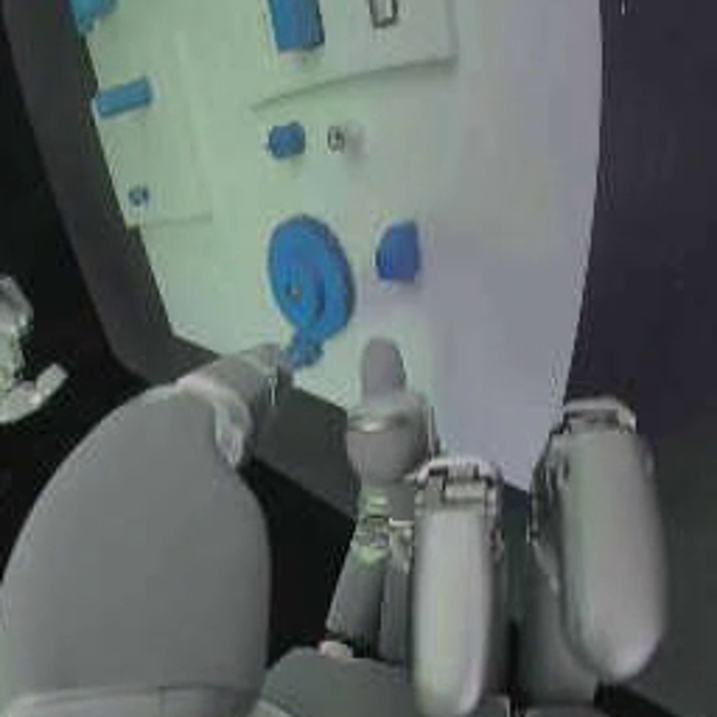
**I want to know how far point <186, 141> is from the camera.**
23.5 centimetres

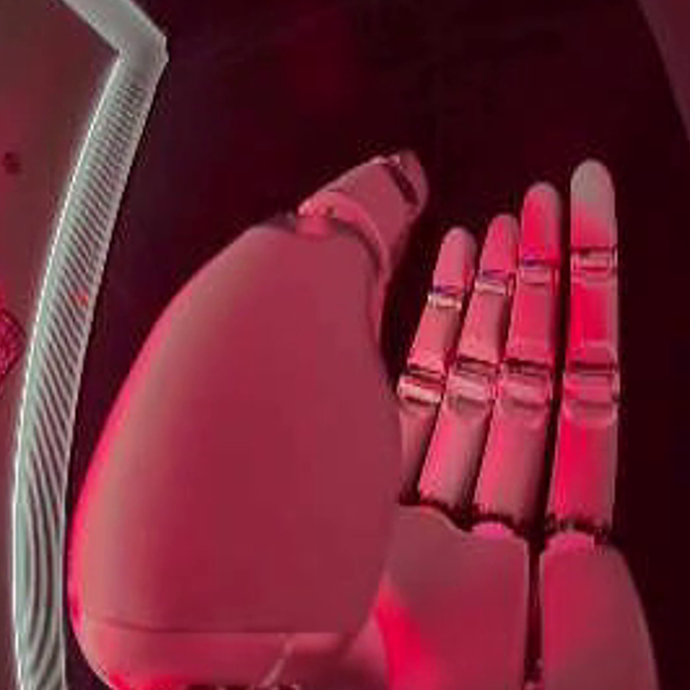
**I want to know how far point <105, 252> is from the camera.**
131.2 centimetres

